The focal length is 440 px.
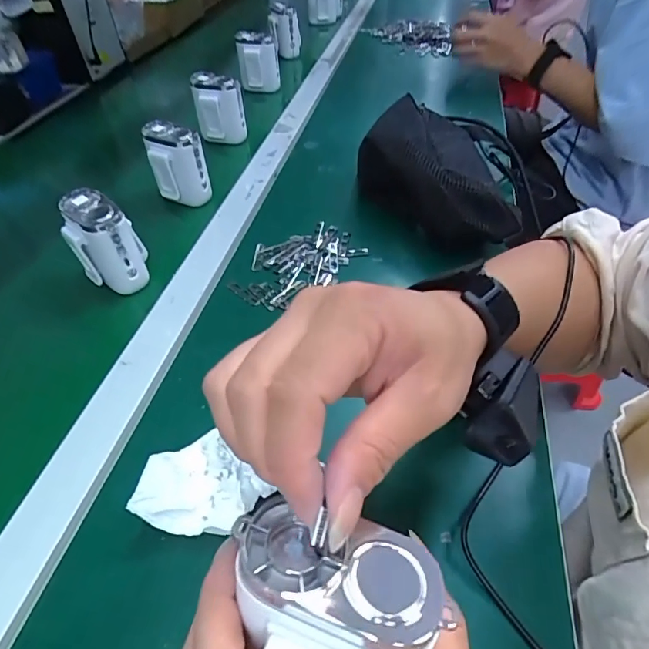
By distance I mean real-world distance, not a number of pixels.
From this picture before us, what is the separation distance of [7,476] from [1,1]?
0.736m

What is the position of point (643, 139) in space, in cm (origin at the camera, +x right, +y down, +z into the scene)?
(47.1, -27.2, 65.2)

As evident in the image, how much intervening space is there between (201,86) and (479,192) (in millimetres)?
420

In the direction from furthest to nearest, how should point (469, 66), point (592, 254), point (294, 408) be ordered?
point (469, 66) > point (592, 254) > point (294, 408)

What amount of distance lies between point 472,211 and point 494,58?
503 millimetres

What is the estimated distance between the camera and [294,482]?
13.7 centimetres

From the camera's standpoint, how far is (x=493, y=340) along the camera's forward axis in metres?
0.208

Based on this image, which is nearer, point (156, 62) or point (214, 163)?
point (214, 163)

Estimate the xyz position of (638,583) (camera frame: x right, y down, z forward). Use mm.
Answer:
(138, 114, 194)

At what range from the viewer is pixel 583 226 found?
302mm

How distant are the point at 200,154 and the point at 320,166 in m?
0.166

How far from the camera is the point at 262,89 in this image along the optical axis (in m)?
0.789

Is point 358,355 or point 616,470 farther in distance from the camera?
point 616,470

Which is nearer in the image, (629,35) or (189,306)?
(189,306)

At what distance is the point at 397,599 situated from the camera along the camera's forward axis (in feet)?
0.436

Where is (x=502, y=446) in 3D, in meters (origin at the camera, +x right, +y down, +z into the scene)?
(0.084, 0.058, 0.209)

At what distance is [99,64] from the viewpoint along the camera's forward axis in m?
0.813

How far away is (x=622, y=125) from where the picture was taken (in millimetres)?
635

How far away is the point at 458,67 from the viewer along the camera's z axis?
0.776 meters

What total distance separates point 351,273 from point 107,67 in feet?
2.364

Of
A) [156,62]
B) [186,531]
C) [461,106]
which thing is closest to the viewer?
[186,531]

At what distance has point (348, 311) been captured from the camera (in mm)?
151

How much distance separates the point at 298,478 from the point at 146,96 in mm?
1158
